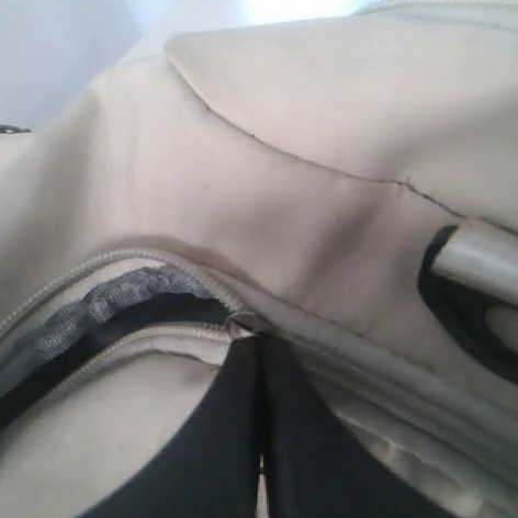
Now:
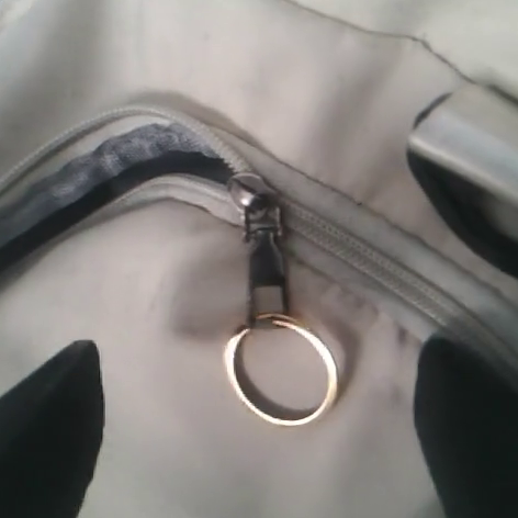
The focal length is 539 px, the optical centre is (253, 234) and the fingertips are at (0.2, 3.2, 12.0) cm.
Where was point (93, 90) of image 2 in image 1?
[79, 238]
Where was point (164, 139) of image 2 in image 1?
[154, 282]
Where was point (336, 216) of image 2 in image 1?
[337, 348]
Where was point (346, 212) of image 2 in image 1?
[347, 344]
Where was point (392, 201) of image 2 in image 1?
[395, 332]
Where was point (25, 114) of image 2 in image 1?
[10, 268]
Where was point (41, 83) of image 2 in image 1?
[27, 235]
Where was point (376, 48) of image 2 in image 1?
[367, 192]
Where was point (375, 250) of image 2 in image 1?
[381, 379]
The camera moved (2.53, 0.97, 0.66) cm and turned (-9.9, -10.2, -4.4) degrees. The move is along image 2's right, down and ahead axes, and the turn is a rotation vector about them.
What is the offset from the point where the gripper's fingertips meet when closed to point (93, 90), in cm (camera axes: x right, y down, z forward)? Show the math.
Match in image 1: (79, 238)
Lens distortion: small
Without the rotation = (79, 238) rotated by (9.9, 10.2, 4.4) degrees = (182, 136)
Shift in x = 182 - 93 = 89 px
Pixels from centre = 182 - 253 = -71 px
Depth = (focal length * move right - pixels from centre * move ahead) / shift = (539 * 2.53 - (-71) * 0.66) / 89 = (1363.67 - (-46.86)) / 89 = 1410.53 / 89 = 15.8 cm
Right of the camera = (x - centre x) * depth / focal length = (93 - 253) * 15.8 / 539 = -4.7 cm
Down from the camera = (y - centre y) * depth / focal length = (90 - 234) * 15.8 / 539 = -4.2 cm
From the fingertips = (right, down, depth) - fingertips = (-4.7, -4.2, 15.8) - (0.2, 3.2, 12.0) = (-4.9, -7.4, 3.8) cm
If I closed now, would that point be between the fingertips? no
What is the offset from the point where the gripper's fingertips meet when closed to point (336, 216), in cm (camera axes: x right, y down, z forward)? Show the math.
Match in image 1: (337, 348)
Lens distortion: small
Without the rotation = (337, 348) rotated by (9.9, 10.2, 4.4) degrees = (430, 266)
Shift in x = 430 - 336 = 94 px
Pixels from centre = 430 - 253 = 177 px
Depth = (focal length * move right - pixels from centre * move ahead) / shift = (539 * 2.53 - 177 * 0.66) / 94 = (1363.67 - 116.82) / 94 = 1246.85 / 94 = 13.3 cm
Right of the camera = (x - centre x) * depth / focal length = (336 - 253) * 13.3 / 539 = 2.0 cm
Down from the camera = (y - centre y) * depth / focal length = (216 - 234) * 13.3 / 539 = -0.4 cm
From the fingertips = (right, down, depth) - fingertips = (2.0, -0.4, 13.3) - (0.2, 3.2, 12.0) = (1.8, -3.6, 1.3) cm
If I closed now, would that point be between the fingertips? no
